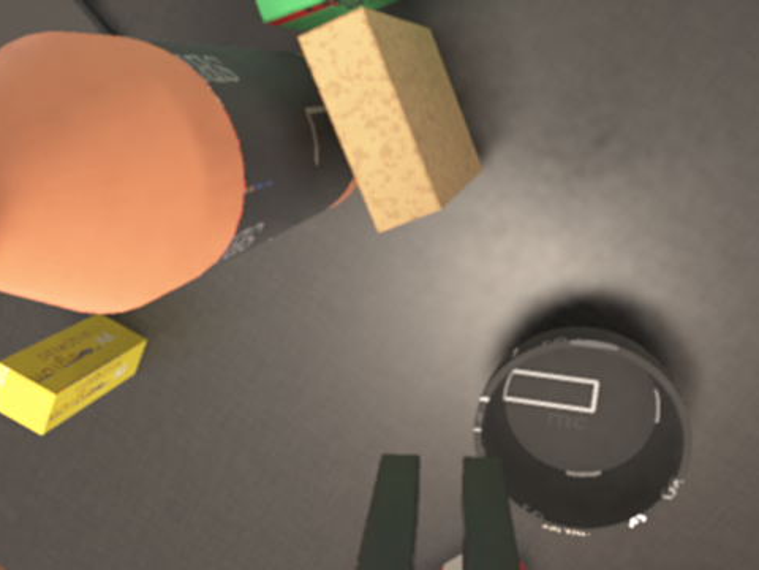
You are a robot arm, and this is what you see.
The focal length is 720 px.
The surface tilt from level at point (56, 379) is 90 deg.
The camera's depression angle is 68 deg.
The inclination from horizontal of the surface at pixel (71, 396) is 90 deg.
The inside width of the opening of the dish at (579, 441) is 7.6 cm.
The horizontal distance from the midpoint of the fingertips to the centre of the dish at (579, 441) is 5.7 cm.
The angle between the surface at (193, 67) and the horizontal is 90 deg.
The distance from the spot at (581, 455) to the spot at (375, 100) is 18.6 cm.
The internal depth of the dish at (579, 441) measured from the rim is 3.1 cm.
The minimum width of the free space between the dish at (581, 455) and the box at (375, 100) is 6.6 cm.
